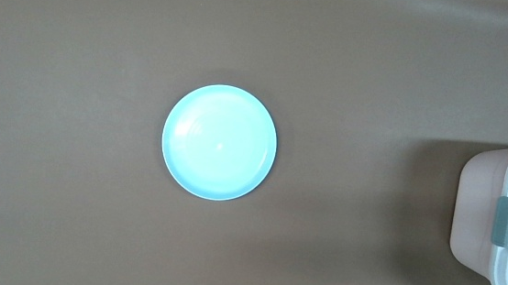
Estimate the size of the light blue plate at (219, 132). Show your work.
Actual size ≈ 18.5 cm
Edge pixels: (219, 85), (219, 200)
Size in the image = 200 - 85 = 115 px
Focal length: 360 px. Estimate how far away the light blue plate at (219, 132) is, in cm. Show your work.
Distance from the camera = focal length · actual size / size in the image = 360 · 18.5 / 115 = 57.9 cm
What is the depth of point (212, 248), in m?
0.61
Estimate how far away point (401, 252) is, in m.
0.61
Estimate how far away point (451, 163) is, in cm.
59.2
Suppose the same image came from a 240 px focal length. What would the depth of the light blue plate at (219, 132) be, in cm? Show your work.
Distance from the camera = focal length · actual size / size in the image = 240 · 18.5 / 115 = 38.6 cm
